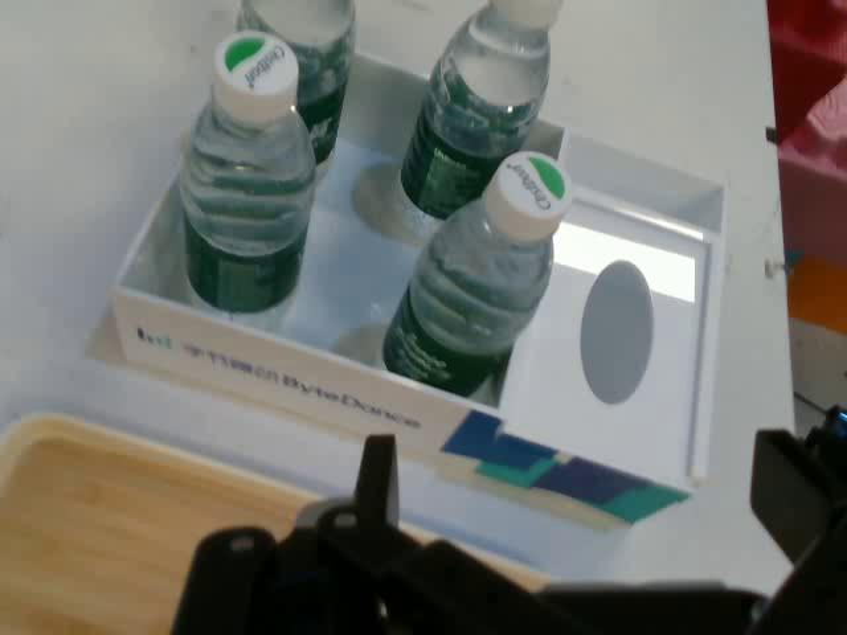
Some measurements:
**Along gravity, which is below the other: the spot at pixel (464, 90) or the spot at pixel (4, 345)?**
the spot at pixel (4, 345)

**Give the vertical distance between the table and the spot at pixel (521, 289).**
14.4cm

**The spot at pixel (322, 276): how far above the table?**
0.0cm

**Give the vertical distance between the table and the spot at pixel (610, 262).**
7.5cm

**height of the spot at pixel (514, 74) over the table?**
14.5cm

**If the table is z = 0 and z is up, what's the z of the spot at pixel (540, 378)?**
7.4cm

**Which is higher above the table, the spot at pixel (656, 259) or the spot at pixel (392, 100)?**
the spot at pixel (656, 259)

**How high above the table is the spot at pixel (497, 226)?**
17.4cm

